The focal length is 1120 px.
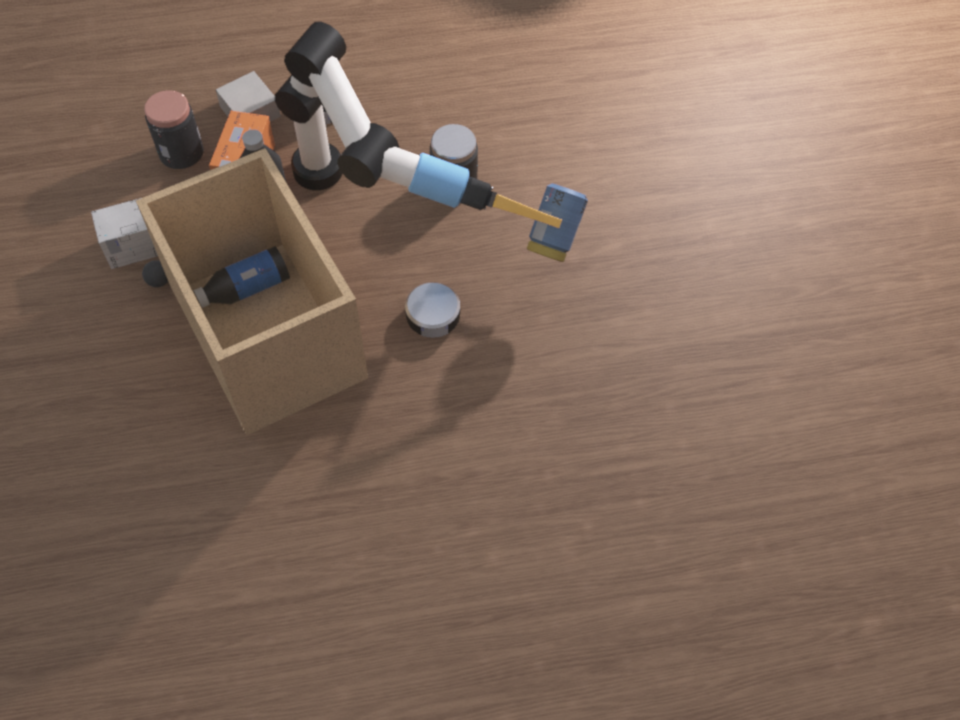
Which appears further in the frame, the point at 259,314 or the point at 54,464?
the point at 259,314

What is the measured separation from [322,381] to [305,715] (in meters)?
0.468

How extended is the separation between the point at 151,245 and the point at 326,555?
592 millimetres

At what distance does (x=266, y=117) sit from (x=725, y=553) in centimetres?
101.2

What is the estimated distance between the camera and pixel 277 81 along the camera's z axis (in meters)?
2.007

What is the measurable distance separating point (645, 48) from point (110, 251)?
1.011 m

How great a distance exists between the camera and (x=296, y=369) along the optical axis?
1.581 meters

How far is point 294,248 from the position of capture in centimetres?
172.5

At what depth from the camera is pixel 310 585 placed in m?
1.542

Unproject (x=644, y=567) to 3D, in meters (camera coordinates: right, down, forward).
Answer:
(0.228, 0.288, 1.560)

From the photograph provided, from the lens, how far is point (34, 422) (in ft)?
5.456

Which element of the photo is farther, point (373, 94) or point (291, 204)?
point (373, 94)

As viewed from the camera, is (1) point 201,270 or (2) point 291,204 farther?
(1) point 201,270

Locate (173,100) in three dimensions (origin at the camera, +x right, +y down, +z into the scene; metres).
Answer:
(-0.497, -0.421, 1.824)

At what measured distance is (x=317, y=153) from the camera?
1.828 m

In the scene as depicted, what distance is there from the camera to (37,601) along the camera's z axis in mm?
1528

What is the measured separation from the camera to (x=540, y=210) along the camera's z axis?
65.81 inches
